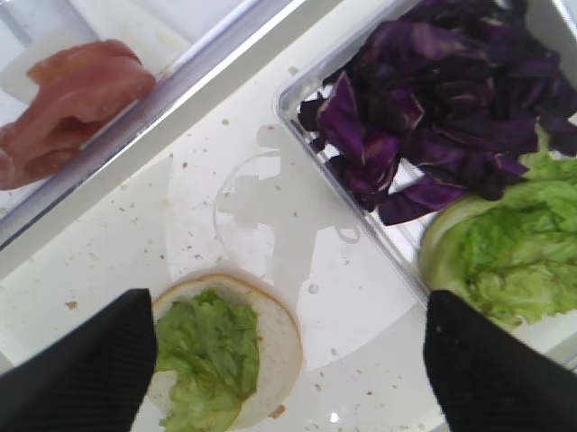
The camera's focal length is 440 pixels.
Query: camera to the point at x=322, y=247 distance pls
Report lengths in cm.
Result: Roughly 25.6 centimetres from the viewpoint.
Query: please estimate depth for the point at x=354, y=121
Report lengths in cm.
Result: The point at x=354, y=121 sits about 22.5 centimetres away.
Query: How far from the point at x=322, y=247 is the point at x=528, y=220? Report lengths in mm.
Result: The distance is about 109 millimetres.
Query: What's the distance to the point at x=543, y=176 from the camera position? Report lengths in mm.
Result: Estimated at 232 millimetres.
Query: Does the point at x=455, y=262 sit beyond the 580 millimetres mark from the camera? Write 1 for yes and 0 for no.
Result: 0
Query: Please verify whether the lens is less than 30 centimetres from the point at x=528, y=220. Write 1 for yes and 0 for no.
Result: 1
